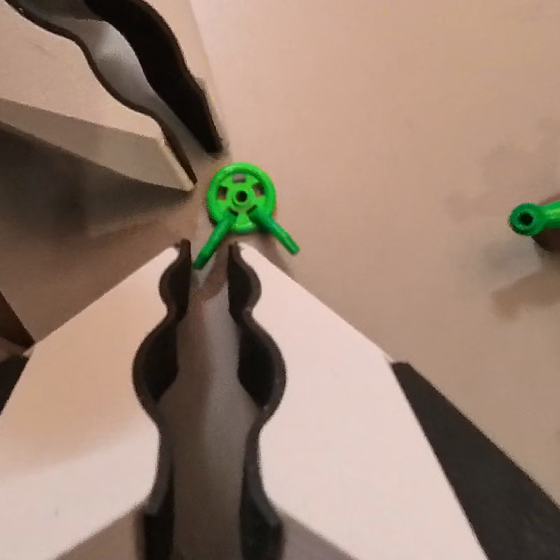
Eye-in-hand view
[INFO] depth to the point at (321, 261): 16.0 centimeters
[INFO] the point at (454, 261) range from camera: 16.4 centimeters
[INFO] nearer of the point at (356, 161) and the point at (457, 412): the point at (457, 412)
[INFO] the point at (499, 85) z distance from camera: 17.2 centimeters
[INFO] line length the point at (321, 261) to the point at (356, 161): 3.0 centimeters
